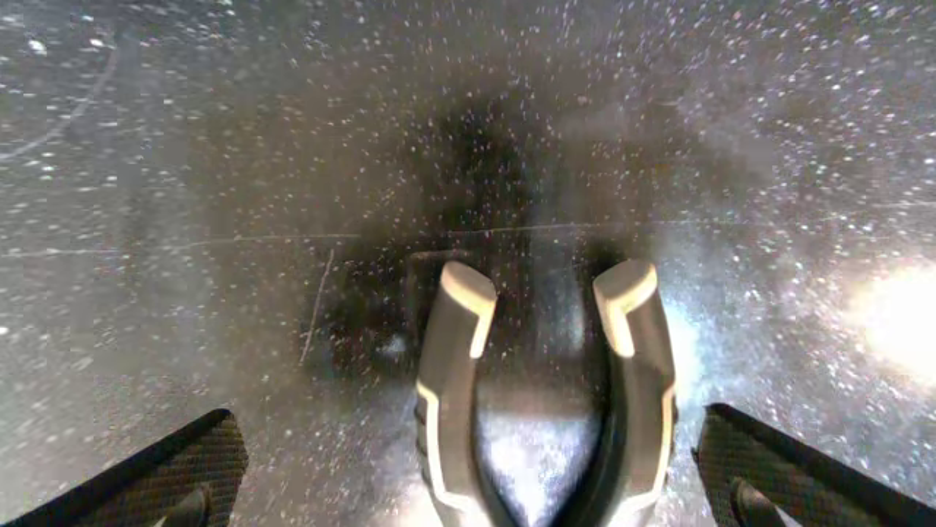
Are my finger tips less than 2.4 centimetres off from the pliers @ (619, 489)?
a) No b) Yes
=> a)
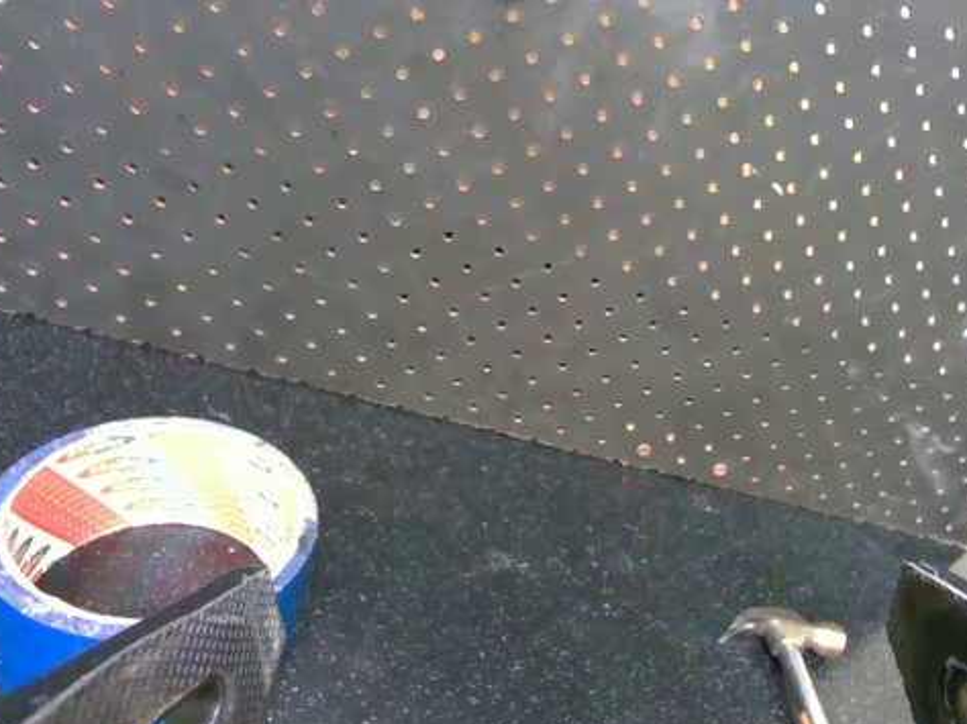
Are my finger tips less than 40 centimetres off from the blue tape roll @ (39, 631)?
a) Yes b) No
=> a)
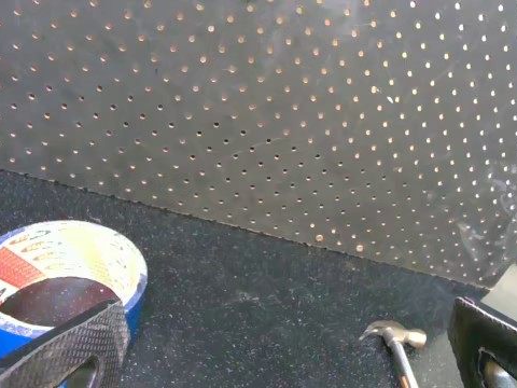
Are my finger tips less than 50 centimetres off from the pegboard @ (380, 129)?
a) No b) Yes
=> b)
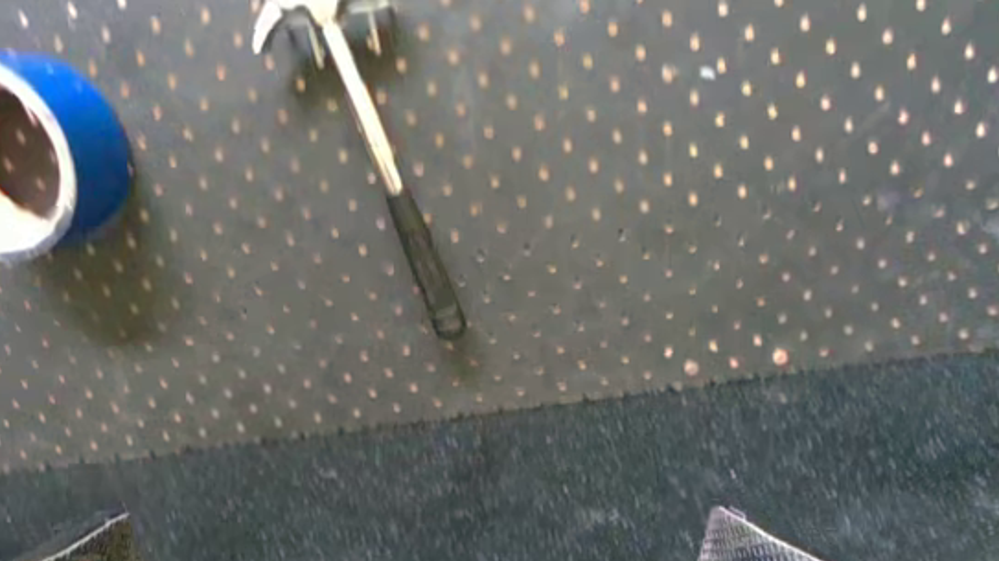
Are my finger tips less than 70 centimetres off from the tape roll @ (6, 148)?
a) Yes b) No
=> a)
